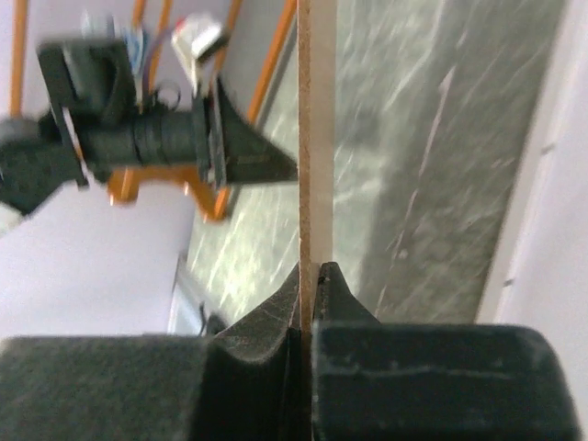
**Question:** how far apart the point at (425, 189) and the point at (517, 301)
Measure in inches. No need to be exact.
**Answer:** 5 inches

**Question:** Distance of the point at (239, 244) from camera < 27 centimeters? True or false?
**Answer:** false

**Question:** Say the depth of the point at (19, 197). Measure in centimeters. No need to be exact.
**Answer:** 36 centimeters

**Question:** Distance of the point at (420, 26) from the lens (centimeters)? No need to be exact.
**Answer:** 37 centimeters

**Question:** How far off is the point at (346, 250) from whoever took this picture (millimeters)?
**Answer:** 445 millimeters

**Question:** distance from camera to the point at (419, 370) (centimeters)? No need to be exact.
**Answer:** 3 centimeters

